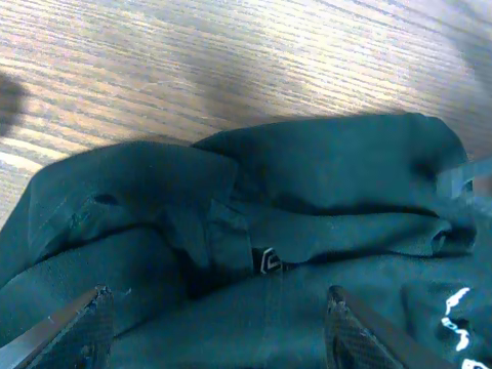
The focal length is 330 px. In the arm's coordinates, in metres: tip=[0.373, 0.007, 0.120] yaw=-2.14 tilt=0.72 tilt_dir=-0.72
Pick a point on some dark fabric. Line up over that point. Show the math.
Dark fabric: at (315, 195)
Going straight down, the gripper lands at: (189, 286)
Error right in the picture ≈ 0.082 m
Error up in the picture ≈ 0.059 m
Picture right, in the arm's axes = (cos(yaw), sin(yaw)) = (cos(-2.14), sin(-2.14)) = (-0.539, -0.842)
Picture up, in the arm's axes = (-sin(yaw), cos(yaw)) = (0.842, -0.539)
Move = error right × picture right + error up × picture up = 0.082 × (-0.539, -0.842) + 0.059 × (0.842, -0.539) = (0.005, -0.101) m
New position = tip + move = (0.373, 0.007) + (0.005, -0.101) = (0.378, -0.094) m
Length of the move = √(0.005² + (-0.101)²) = 0.101 m
Already lined up (within 0.02 m)? 0.101 ≥ 0.02, so no
